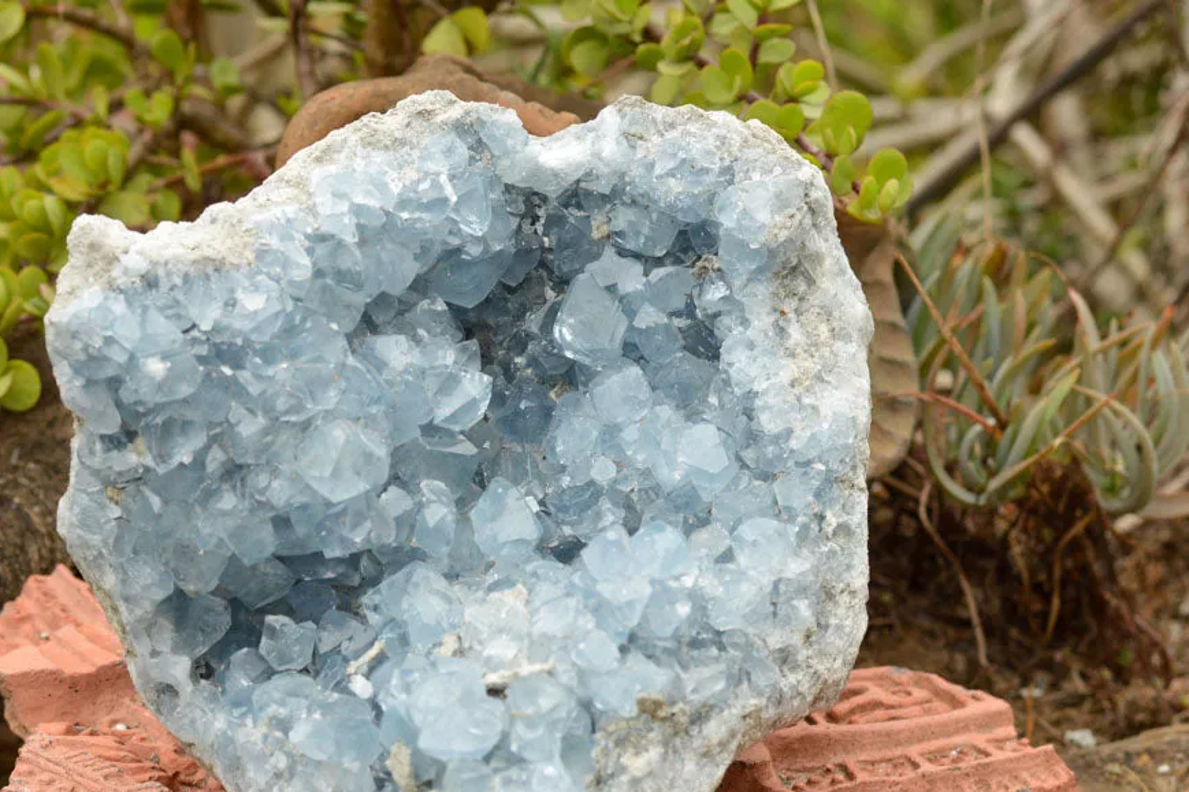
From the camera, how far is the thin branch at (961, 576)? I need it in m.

0.481 m

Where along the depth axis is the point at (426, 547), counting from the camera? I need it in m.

0.348 m

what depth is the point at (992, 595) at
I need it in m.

0.505 m

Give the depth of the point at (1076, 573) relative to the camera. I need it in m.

0.497 m

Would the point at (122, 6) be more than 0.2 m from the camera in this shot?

yep

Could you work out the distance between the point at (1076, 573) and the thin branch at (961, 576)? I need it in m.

0.035 m

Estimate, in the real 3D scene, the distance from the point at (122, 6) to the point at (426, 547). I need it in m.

0.246 m

